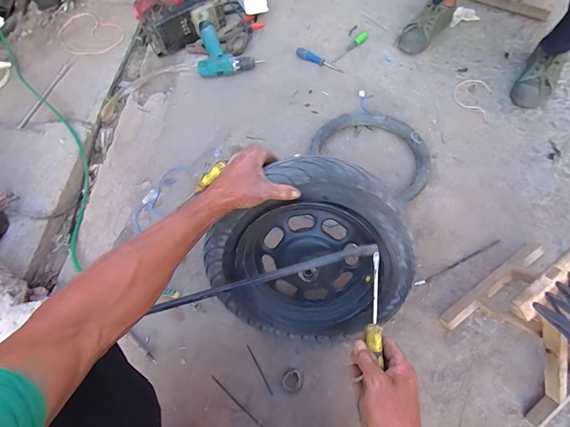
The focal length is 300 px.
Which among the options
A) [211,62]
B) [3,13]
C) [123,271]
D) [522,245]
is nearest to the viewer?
[123,271]

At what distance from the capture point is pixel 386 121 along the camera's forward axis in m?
0.868

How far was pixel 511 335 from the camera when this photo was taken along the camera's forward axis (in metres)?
0.619

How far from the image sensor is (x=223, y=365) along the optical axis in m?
0.649

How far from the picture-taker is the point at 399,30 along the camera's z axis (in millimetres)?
1086

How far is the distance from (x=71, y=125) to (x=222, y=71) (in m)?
0.501

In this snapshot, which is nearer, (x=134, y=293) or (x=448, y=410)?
(x=134, y=293)

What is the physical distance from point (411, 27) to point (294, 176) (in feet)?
2.894

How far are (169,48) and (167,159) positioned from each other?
0.486 meters

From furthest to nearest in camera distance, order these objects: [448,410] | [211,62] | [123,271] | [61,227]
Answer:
[211,62] → [61,227] → [448,410] → [123,271]

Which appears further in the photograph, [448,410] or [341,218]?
[448,410]

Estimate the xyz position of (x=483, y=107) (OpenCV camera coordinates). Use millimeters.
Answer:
(619, -329, 908)

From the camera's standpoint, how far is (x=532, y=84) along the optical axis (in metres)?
0.867

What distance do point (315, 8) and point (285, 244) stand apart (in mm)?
1073

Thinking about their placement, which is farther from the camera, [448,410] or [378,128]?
[378,128]

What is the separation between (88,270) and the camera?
13.75 inches

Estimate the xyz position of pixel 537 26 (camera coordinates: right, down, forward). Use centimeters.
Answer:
(91.2, -67.0, 105.5)

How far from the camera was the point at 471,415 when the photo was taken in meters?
0.567

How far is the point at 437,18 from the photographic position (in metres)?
0.993

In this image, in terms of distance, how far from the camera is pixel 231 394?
24.47 inches

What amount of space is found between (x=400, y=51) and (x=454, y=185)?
52.8 centimetres

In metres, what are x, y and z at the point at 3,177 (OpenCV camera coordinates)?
(-0.823, -0.102, 0.922)

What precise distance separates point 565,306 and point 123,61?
54.84 inches
